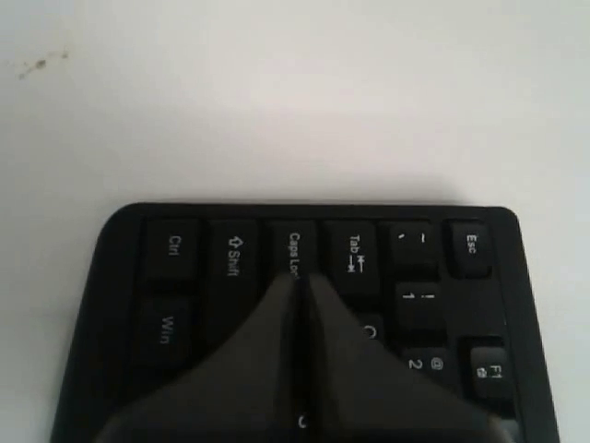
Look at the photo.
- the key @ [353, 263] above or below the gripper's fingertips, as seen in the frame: above
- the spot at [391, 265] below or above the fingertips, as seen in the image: above
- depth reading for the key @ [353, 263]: 0.14 meters
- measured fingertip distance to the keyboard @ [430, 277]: 0.05 meters
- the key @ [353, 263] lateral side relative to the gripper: right
